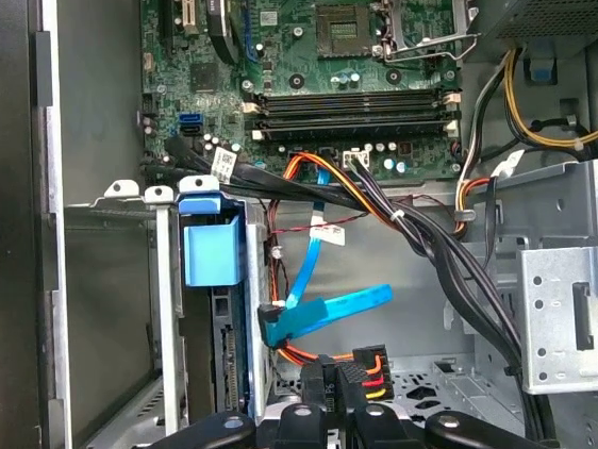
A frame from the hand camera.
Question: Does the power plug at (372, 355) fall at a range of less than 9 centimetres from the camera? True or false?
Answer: False

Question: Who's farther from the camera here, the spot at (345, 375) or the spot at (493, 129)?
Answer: The spot at (493, 129)

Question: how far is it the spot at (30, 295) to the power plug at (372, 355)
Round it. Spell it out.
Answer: Fifteen centimetres

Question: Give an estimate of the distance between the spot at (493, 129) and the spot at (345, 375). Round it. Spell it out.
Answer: Twenty-six centimetres

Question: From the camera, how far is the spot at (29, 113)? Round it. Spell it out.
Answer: Seventeen centimetres

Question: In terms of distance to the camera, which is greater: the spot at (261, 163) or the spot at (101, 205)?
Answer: The spot at (261, 163)

